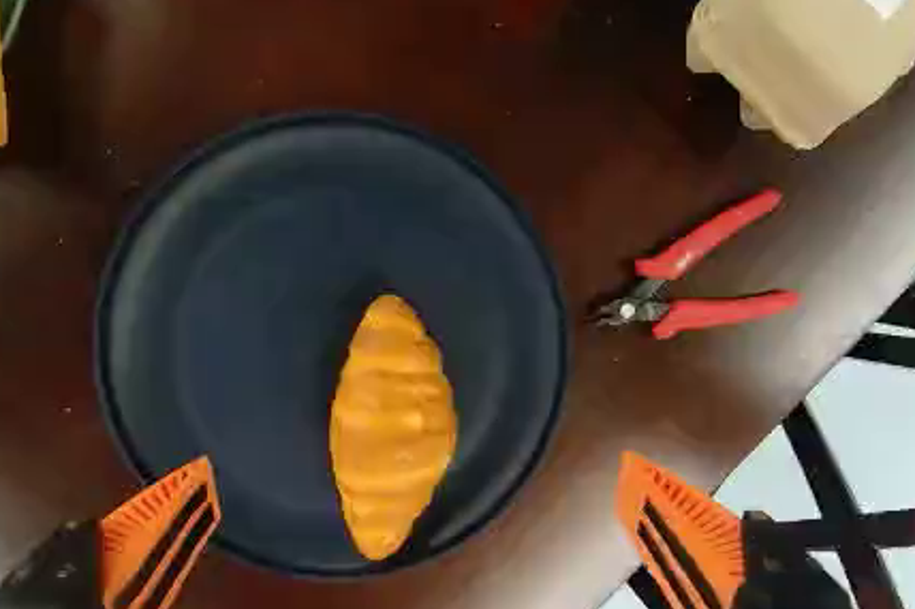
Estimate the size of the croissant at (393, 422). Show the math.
Physical size ~ 14.2 cm
Opposite edges: (393, 295), (393, 552)
Size in the image = 552 - 295 = 257 px
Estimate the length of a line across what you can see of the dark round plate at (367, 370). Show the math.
Physical size ~ 25.9 cm
Opposite edges: (158, 191), (510, 493)
Size in the image = sqrt((510 - 158)**2 + (493 - 191)**2) = 464 px
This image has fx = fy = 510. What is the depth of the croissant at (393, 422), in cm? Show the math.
Depth = focal length * physical size / size in the image = 510 * 14.2 / 257 = 28.2 cm
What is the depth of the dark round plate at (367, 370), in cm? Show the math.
Depth = focal length * physical size / size in the image = 510 * 25.9 / 464 = 28.5 cm
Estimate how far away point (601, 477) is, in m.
0.32
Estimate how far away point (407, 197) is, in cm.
28.3
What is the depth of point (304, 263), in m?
0.29
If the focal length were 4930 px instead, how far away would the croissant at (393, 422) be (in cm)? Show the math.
Depth = focal length * physical size / size in the image = 4930 * 14.2 / 257 = 272.4 cm
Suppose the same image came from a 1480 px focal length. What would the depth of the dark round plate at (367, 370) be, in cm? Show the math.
Depth = focal length * physical size / size in the image = 1480 * 25.9 / 464 = 82.6 cm
